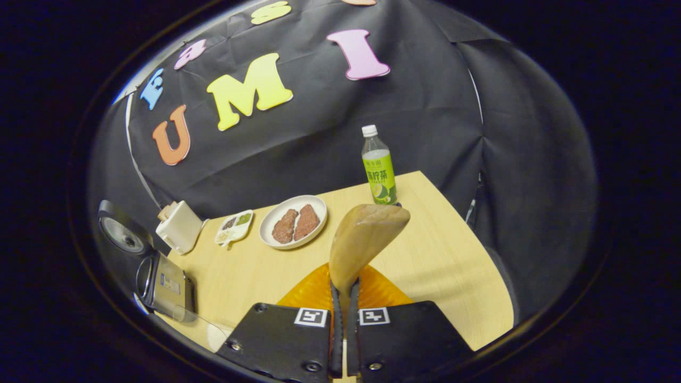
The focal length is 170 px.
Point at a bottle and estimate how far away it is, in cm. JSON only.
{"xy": [376, 160], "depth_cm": 32.5}
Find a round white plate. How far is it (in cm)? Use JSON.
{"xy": [299, 201], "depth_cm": 50.6}
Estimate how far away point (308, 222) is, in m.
0.421
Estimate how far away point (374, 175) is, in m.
0.347
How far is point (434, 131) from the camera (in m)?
0.538
